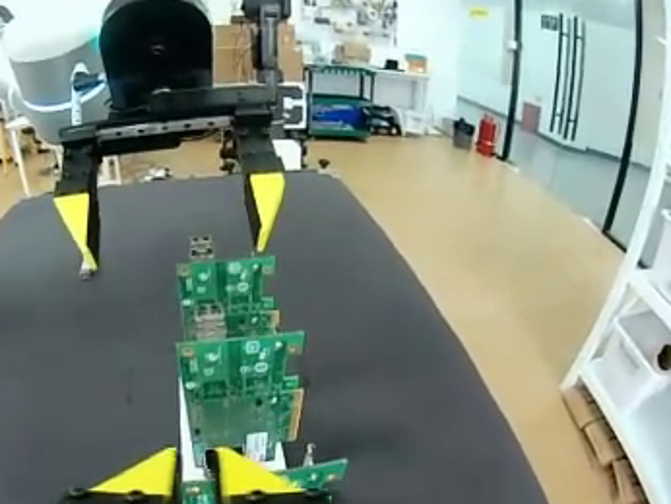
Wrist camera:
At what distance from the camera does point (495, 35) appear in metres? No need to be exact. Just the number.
3.9
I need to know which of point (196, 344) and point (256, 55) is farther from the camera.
point (256, 55)
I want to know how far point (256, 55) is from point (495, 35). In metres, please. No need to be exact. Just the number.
3.1
